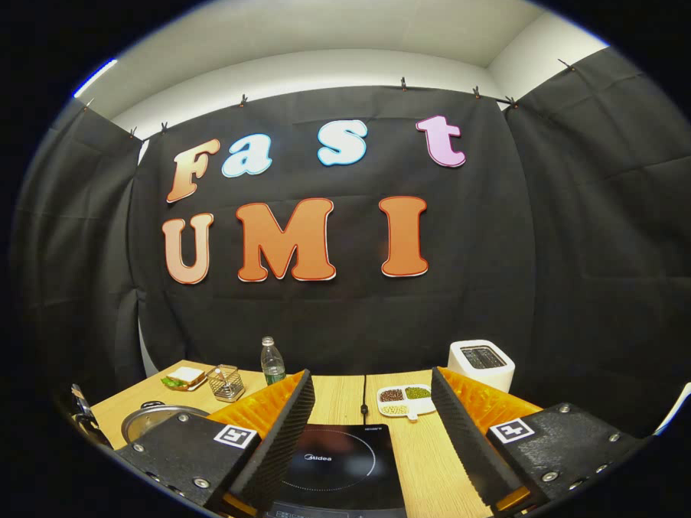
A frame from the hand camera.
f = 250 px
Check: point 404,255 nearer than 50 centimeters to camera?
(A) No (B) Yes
(A) No
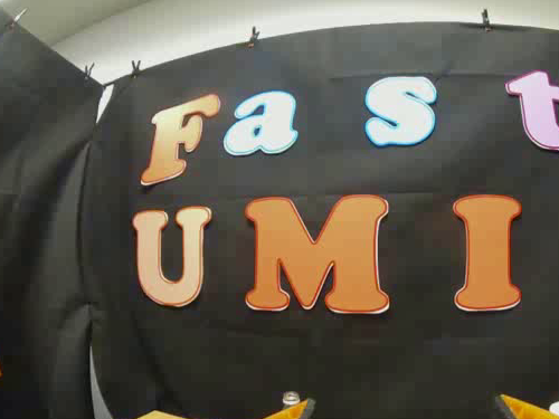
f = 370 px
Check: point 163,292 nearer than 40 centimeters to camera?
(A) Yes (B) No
(B) No
